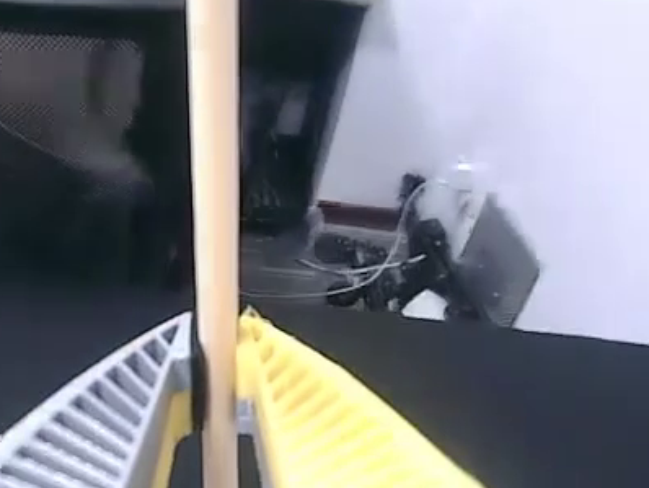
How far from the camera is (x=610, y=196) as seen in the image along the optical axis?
130.9 cm

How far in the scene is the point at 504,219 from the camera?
162.6 cm

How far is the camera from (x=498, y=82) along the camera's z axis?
1678 mm

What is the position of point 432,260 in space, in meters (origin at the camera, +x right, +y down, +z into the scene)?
(0.265, 0.039, 1.877)

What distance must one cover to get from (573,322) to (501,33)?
0.668 metres

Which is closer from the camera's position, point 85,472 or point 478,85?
point 85,472

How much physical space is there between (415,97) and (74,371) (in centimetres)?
152.9

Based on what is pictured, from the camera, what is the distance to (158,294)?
22.55 inches

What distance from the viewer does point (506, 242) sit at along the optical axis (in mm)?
1615

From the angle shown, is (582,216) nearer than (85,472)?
No

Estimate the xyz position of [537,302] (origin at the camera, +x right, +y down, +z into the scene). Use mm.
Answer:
(407, 111, 1500)

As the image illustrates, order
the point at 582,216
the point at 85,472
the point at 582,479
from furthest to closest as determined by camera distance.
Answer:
the point at 582,216, the point at 582,479, the point at 85,472

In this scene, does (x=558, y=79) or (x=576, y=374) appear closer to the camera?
(x=576, y=374)

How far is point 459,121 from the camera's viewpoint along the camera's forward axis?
1900 mm

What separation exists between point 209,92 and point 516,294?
152.0 cm

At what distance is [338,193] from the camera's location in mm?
2073

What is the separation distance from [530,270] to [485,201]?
23.9 centimetres

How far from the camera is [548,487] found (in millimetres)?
524

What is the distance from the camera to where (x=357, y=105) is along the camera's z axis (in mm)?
1914

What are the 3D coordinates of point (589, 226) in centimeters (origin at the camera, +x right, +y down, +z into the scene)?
(45.9, -3.3, 135.9)

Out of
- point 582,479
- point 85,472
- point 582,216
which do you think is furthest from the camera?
point 582,216

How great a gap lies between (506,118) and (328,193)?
590 millimetres

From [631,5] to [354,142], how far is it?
32.59 inches
